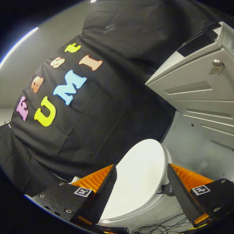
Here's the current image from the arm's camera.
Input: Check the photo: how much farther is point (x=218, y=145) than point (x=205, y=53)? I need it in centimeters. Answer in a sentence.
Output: In this image, point (x=218, y=145) is behind point (x=205, y=53) by roughly 35.4 cm.
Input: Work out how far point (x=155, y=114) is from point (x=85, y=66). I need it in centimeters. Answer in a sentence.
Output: Measured in 3D, the distance from point (x=155, y=114) to point (x=85, y=66) is 108.3 cm.
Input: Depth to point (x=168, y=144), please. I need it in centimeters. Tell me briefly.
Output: The picture puts point (x=168, y=144) at a depth of 98.2 cm.
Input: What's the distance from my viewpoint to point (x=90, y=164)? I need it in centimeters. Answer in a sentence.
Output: Relative to the camera, point (x=90, y=164) sits at a depth of 104.3 cm.
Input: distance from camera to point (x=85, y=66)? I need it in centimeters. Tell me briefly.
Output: The camera sees point (x=85, y=66) at a depth of 112.6 cm.
